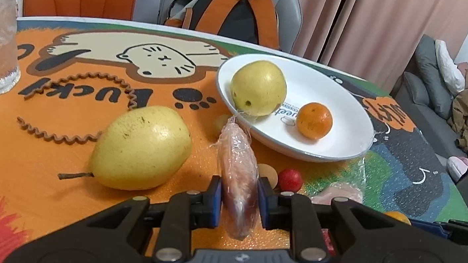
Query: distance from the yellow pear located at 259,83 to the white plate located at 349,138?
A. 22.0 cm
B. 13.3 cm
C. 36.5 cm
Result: B
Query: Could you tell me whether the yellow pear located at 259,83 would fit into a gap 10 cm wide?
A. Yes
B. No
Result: A
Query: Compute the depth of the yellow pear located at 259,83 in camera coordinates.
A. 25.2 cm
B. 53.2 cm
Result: A
